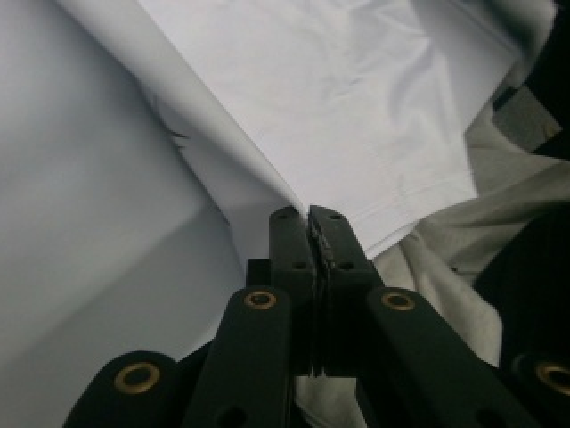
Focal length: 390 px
the depth at point column 200, row 115?
(A) 11 cm
(B) 35 cm
(C) 20 cm
-> A
How far into the scene is the shorts at column 321, row 115, counting from the camera?
(A) 11 cm
(B) 17 cm
(C) 29 cm
(D) 47 cm
-> B
Say whether point column 271, row 141 sits closer to the lens than point column 59, row 234 does.
(A) Yes
(B) No
-> B
